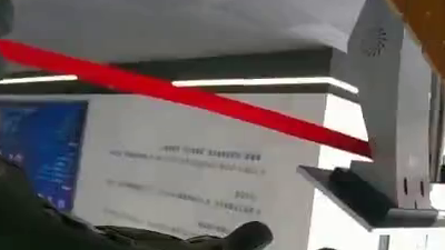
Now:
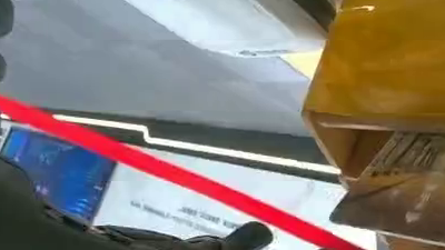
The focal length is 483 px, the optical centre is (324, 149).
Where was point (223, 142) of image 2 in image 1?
[189, 74]
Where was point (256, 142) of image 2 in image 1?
[223, 68]
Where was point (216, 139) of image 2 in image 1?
[182, 72]
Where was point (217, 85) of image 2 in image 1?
[172, 14]
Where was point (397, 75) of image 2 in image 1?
out of view
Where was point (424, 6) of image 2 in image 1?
out of view
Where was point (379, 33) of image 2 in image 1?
out of view
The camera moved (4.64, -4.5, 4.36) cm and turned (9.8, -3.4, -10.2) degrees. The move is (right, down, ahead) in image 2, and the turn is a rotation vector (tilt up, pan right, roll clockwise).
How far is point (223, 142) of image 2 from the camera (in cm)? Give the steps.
Match in image 1: (189, 74)
Lens distortion: small
Corrected for the turn = (189, 74) rotated by (-9.8, 3.4, 10.2) degrees = (229, 138)
Disparity in x = 229 - 223 = 6 px, too small to triangulate
Depth ≈ 453.8 cm
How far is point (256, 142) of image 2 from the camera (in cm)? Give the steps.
Match in image 1: (223, 68)
Lens distortion: small
Corrected for the turn = (223, 68) rotated by (-9.8, 3.4, 10.2) degrees = (262, 138)
Disparity in x = 262 - 256 = 6 px, too small to triangulate
Depth ≈ 424.4 cm
